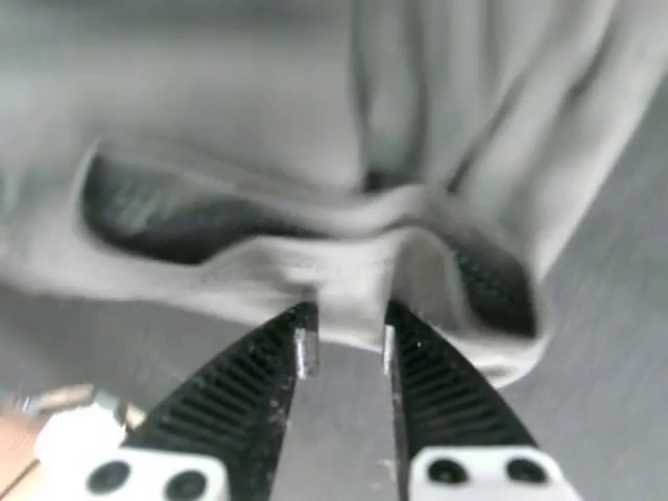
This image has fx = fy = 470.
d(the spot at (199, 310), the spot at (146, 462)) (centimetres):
9.3
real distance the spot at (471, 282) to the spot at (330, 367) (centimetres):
7.1
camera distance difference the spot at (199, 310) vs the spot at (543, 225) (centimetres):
5.5
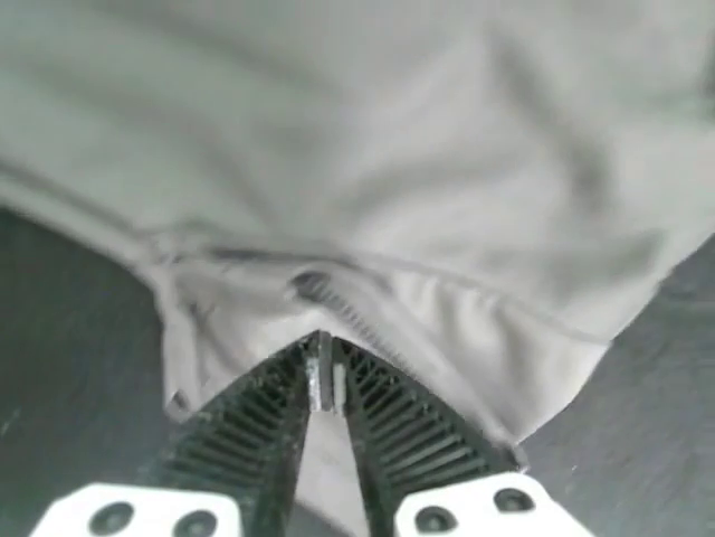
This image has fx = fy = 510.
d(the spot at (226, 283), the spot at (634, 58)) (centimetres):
14.3
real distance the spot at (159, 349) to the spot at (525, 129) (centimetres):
14.7
